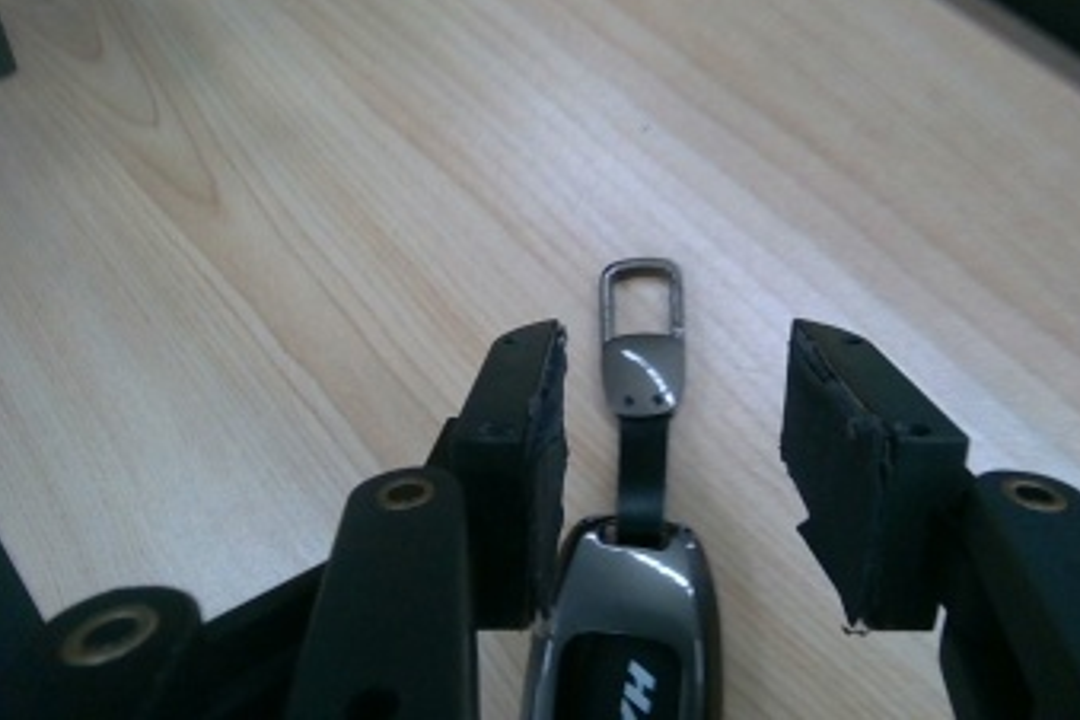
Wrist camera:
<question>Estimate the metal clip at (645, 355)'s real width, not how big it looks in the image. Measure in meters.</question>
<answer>0.020 meters</answer>
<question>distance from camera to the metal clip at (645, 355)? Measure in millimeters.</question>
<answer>169 millimeters</answer>
